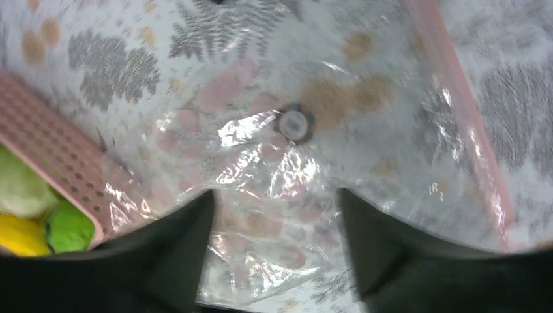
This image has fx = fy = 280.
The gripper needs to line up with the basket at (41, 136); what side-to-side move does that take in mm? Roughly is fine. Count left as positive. +262
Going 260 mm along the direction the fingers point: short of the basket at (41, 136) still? no
